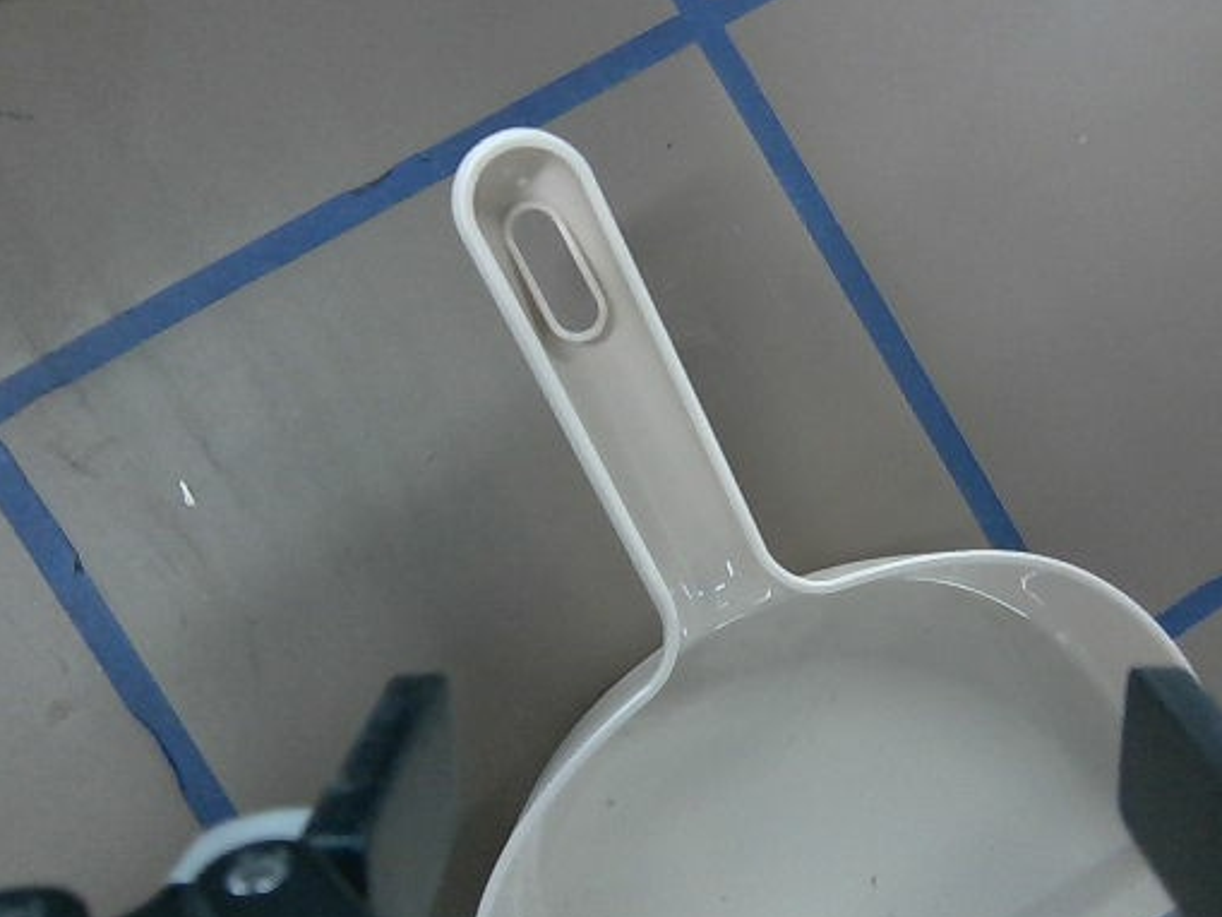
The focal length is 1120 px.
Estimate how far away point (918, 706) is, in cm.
34.6
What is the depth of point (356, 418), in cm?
32.4
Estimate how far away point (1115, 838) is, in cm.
35.3
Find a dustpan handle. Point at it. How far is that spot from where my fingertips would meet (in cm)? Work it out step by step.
Where the fingertips would meet: at (786, 683), depth: about 15.9 cm
Dustpan handle: at (529, 207), depth: about 31.5 cm
Forward = object depth - fingertip depth = 31.5 - 15.9 = 15.6 cm
Right of the fingertips: about -6.1 cm
Down from the fingertips: about -9.6 cm
Total distance = sqrt(forward^2 + right^2 + down^2) = sqrt(15.6^2 + (-6.1)^2 + (-9.6)^2) = 19.3 cm
